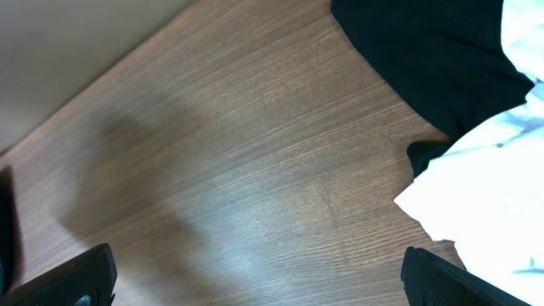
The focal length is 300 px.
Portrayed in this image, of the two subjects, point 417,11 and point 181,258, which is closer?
point 417,11

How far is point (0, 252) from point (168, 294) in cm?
37.4

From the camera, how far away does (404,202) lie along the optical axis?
28.5cm

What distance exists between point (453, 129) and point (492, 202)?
0.068 metres

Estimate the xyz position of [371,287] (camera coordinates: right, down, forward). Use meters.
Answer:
(0.099, 0.134, 0.300)

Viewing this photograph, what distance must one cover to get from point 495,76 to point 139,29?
424 millimetres

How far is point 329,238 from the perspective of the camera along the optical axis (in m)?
0.319

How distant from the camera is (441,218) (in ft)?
0.864

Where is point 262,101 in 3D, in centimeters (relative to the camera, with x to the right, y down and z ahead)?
(-1.1, -6.2, 35.9)

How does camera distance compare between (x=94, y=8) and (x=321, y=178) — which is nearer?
(x=321, y=178)

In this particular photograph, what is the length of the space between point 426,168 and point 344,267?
0.129m

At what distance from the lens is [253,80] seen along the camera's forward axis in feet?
1.196

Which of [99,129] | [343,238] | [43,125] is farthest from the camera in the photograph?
[43,125]

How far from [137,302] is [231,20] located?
16.18 inches

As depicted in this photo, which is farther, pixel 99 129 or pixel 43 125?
pixel 43 125

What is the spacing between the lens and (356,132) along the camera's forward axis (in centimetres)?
31.3

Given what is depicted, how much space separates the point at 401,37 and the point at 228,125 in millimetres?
213

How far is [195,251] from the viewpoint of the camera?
0.387 metres

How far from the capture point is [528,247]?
0.769 ft

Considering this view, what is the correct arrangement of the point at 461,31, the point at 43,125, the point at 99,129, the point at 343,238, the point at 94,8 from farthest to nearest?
the point at 43,125
the point at 99,129
the point at 94,8
the point at 343,238
the point at 461,31

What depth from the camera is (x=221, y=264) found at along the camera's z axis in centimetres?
37.0

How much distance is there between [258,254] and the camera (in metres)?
0.351

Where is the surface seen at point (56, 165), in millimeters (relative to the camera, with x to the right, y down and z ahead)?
(-377, 21, 512)
